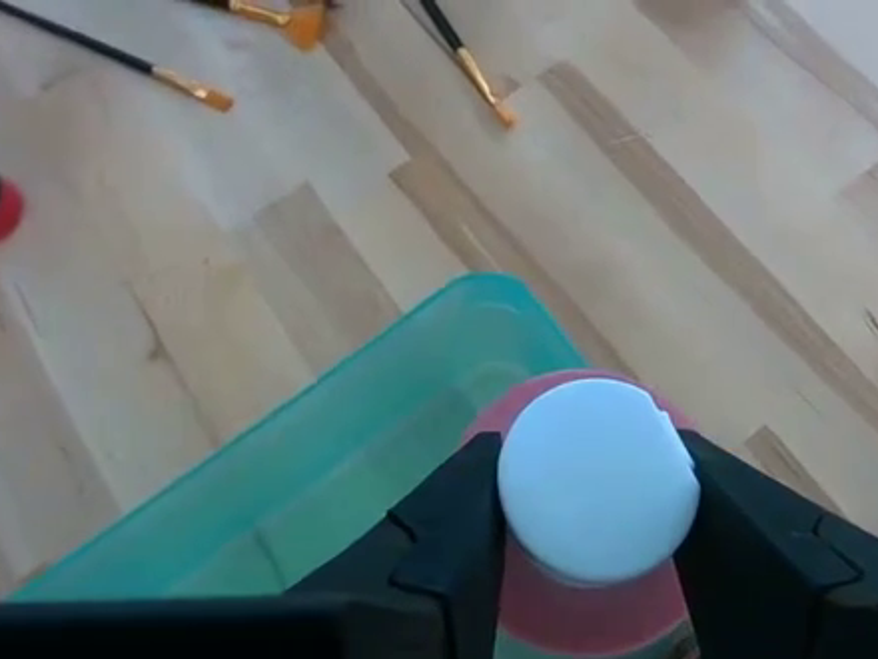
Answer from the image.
### I want to know how far the white cap is from the camera.
[A] 0.088 m
[B] 0.058 m
[C] 0.135 m
A

### Grasp planning: width of the white cap?
[A] 0.013 m
[B] 0.053 m
[C] 0.108 m
[D] 0.026 m
D

